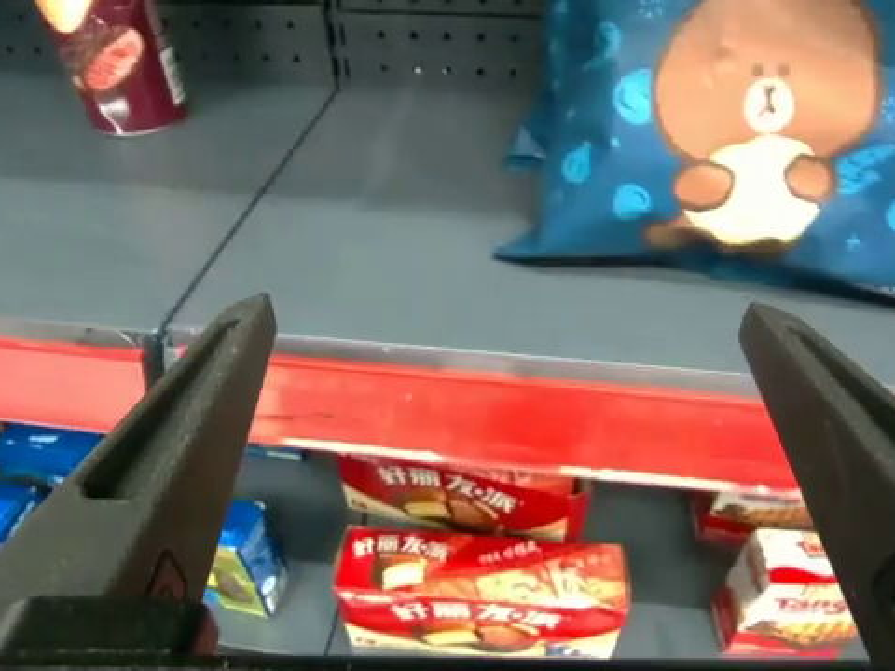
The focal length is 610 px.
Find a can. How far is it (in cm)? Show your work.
Position in the image: (109, 36)
Edge pixels: (72, 76), (163, 37)
Size in pixels = sqrt((163 - 72)^2 + (76 - 37)^2) = 99 px
Actual size: about 6.2 cm
Distance from the camera = focal length * actual size / size in pixels = 610 * 6.2 / 99 = 38.2 cm
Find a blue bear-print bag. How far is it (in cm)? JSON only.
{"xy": [752, 129], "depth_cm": 24.0}
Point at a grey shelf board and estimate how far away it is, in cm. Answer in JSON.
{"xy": [383, 217], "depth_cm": 34.2}
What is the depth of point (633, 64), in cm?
24.8
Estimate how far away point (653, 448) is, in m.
0.251
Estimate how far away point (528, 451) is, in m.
0.259
